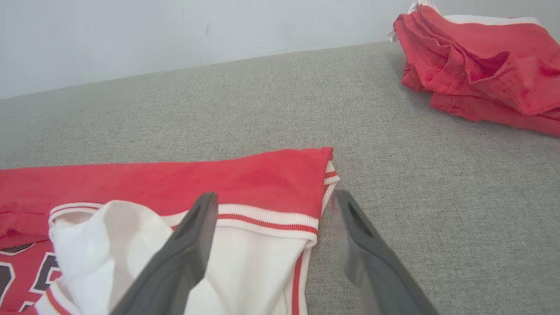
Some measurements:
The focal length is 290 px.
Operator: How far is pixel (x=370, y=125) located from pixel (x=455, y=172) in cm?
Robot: 7.7 centimeters.
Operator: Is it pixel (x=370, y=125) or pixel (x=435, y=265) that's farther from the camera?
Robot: Pixel (x=370, y=125).
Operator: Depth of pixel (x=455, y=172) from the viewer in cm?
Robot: 19.7 centimeters.
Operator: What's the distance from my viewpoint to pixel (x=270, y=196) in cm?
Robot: 18.9 centimeters.
